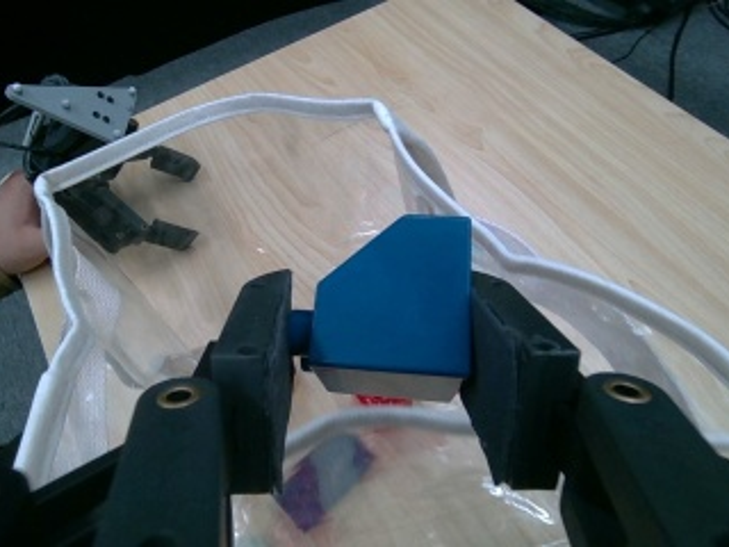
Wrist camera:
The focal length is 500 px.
the spot at (522, 427) depth value: 76 millimeters
the blue block at (397, 306) depth value: 96 millimeters
the spot at (269, 85) depth value: 523 millimeters
